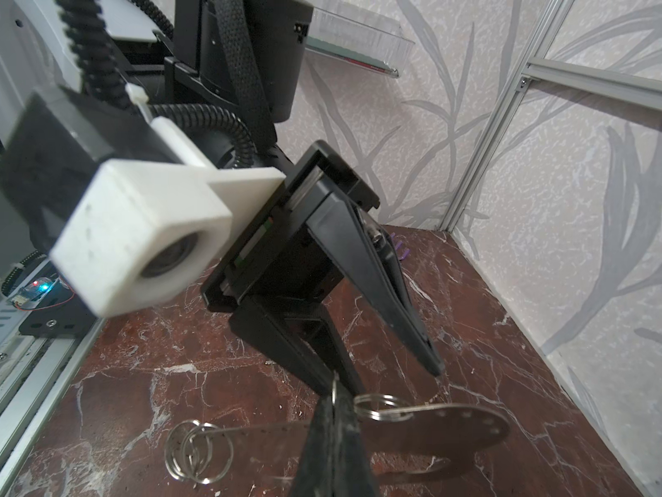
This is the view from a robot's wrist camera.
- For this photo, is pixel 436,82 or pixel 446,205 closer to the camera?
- The closer one is pixel 436,82.
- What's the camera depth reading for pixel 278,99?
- Roughly 163 mm from the viewpoint.
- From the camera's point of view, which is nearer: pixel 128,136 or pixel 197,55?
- The nearer one is pixel 128,136.
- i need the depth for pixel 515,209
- Depth: 632 mm.
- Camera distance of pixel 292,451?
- The depth is 302 mm.
